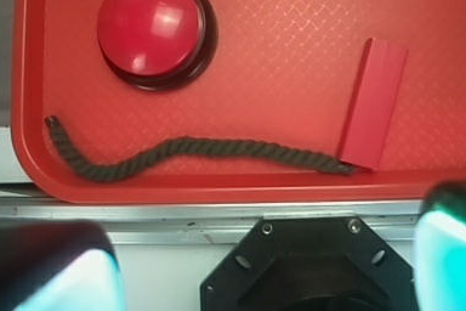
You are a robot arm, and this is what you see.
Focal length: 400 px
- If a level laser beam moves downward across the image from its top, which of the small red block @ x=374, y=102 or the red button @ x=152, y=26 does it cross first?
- The red button
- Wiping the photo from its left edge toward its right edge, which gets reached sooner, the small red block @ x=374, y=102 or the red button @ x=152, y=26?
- The red button
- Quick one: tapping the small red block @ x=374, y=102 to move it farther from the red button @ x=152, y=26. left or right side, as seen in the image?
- Left
